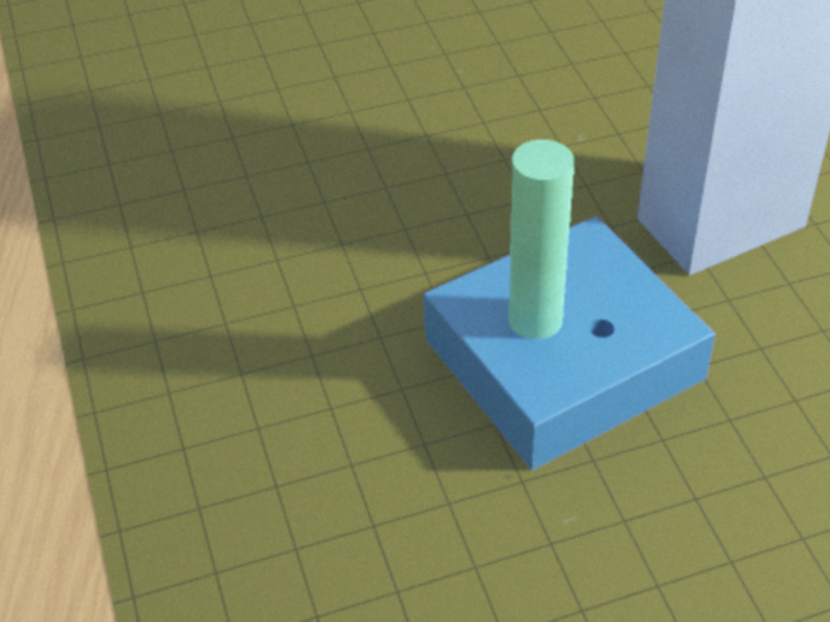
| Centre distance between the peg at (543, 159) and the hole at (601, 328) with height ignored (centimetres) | 2 |
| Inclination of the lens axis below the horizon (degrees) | 47 |
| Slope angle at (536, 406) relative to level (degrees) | 0 |
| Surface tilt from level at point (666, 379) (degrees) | 90 |
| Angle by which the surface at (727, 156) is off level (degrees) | 90 |
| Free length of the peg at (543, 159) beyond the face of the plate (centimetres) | 7 |
